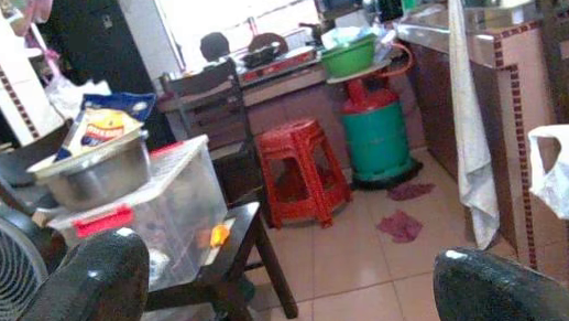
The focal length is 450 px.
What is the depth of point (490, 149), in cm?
121.3
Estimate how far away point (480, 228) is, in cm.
136.4
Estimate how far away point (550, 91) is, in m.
0.963
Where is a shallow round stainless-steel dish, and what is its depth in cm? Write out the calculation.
Pixel: (88, 181)
Endpoints: (50, 190), (148, 160)
Apparent size = √((148 - 50)² + (190 - 160)²) = 102 px
Real size ≈ 21.0 cm
Depth = focal length × real size / apparent size = 450 × 21.0 / 102 = 92.6 cm
